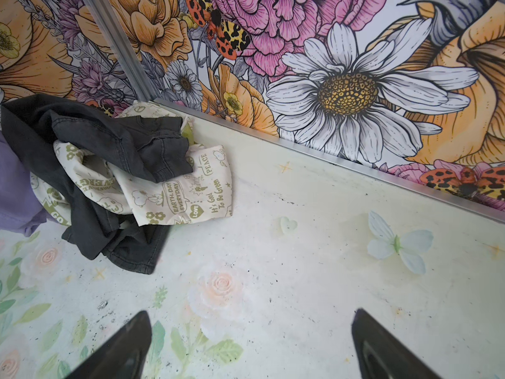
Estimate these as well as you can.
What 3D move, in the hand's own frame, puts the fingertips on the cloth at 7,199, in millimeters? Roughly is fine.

left by 346; down by 47; forward by 214

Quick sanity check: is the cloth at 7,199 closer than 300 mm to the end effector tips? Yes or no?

no

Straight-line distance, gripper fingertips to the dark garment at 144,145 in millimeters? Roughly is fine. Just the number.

396

